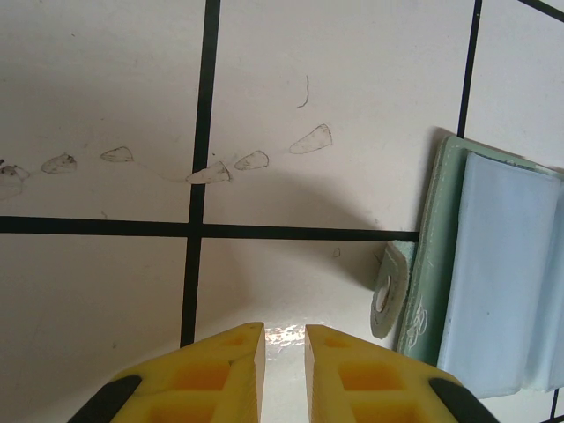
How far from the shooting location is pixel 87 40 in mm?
82

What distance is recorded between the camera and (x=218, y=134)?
9.7 centimetres

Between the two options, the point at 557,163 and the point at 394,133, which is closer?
the point at 394,133

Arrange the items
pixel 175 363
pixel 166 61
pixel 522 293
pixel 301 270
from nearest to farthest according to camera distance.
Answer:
pixel 175 363, pixel 166 61, pixel 301 270, pixel 522 293

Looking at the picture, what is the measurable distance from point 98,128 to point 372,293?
0.102 m

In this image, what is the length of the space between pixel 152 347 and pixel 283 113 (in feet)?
0.253

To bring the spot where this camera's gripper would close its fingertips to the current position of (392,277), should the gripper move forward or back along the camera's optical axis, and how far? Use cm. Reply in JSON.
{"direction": "forward", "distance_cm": 2.1}

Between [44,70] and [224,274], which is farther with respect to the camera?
[224,274]

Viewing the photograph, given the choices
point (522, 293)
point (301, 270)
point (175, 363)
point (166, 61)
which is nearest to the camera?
point (175, 363)

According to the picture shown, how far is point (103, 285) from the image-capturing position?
0.294ft

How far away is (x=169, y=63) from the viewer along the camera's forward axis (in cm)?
9.0

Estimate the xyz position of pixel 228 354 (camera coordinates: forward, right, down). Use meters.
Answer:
(0.072, -0.011, 0.029)

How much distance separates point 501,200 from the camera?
137mm

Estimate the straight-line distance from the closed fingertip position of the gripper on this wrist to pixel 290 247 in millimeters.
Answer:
29

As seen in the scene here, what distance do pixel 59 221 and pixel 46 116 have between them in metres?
0.025

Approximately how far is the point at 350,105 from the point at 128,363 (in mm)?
101

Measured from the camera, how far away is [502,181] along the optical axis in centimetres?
13.4

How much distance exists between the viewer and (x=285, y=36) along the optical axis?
0.102m

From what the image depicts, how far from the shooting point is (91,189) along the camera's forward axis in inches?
3.38

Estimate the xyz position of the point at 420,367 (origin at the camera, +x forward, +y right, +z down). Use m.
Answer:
(0.067, 0.027, 0.030)

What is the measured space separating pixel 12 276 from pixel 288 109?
0.083 metres

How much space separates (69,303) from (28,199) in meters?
0.027

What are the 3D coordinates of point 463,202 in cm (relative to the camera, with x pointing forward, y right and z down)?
(12.9, 6.8, -0.4)

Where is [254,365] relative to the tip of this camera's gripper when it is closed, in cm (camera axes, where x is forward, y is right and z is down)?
(-2.4, -0.7, -0.4)

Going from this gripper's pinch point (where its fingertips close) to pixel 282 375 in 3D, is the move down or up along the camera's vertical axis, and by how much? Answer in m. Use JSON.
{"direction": "down", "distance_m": 0.020}

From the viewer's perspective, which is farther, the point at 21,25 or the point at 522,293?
the point at 522,293

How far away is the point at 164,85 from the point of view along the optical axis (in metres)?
0.090
